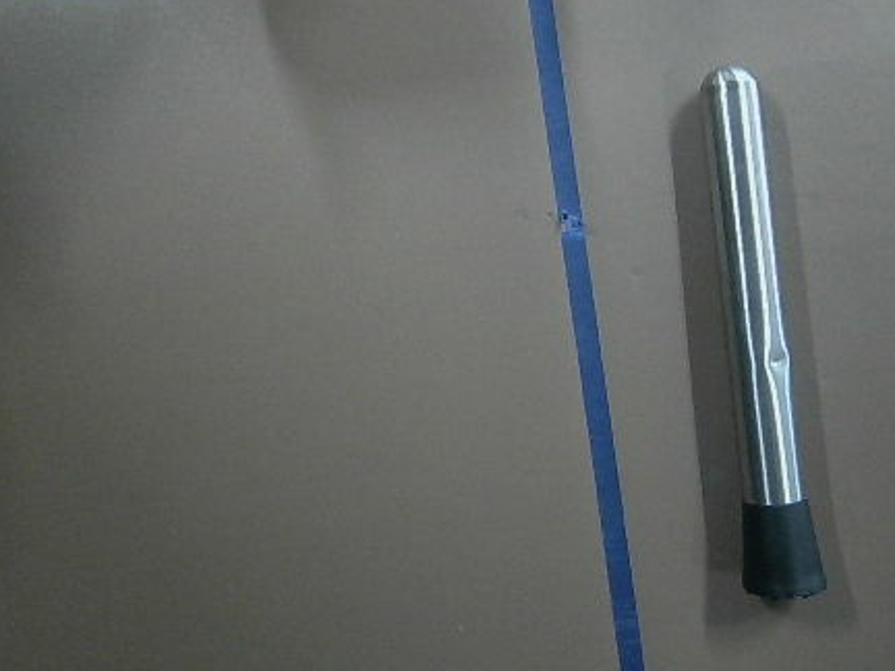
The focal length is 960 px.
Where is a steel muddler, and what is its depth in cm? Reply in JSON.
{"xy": [761, 334], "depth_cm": 37.8}
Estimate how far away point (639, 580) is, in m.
0.393
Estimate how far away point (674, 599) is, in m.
0.392
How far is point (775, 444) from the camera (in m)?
0.376
